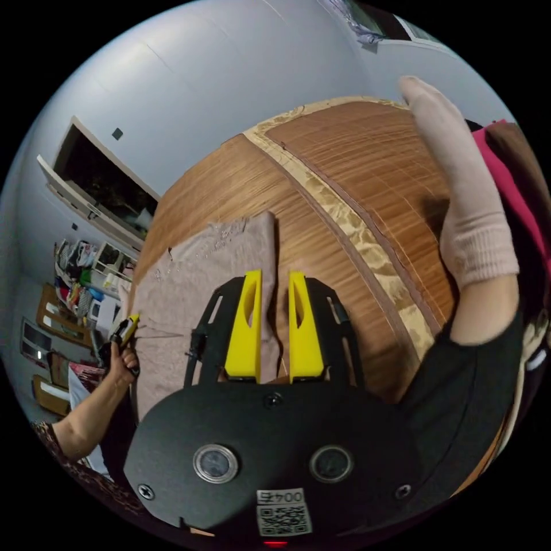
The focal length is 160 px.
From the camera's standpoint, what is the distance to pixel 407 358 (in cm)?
13.8

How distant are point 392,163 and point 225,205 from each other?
0.451m

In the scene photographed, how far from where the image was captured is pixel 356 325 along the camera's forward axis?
0.181 metres

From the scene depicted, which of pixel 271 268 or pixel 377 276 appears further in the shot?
pixel 271 268

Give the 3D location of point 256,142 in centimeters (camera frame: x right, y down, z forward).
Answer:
(-9.8, -69.6, 62.1)

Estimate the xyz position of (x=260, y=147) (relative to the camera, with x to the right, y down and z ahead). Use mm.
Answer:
(-68, -576, 550)

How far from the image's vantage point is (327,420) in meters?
0.039

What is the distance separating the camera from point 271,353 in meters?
0.212

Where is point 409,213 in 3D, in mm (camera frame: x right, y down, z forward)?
(219, -112, 196)

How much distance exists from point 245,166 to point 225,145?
0.680 m

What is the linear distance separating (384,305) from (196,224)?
1.813 ft

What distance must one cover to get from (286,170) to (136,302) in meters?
0.693

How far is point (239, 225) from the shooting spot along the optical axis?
1.149ft

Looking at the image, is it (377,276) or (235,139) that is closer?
(377,276)

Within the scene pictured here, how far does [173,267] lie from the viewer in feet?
1.416

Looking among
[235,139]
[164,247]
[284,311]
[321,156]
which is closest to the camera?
[284,311]

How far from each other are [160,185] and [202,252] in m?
1.809

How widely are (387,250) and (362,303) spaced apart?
89 millimetres

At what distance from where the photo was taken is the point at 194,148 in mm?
1136

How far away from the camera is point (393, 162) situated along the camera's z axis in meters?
0.243

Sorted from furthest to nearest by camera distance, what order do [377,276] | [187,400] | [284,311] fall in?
1. [284,311]
2. [377,276]
3. [187,400]

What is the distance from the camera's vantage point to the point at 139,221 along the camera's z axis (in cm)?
241.4

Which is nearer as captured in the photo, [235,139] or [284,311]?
[284,311]
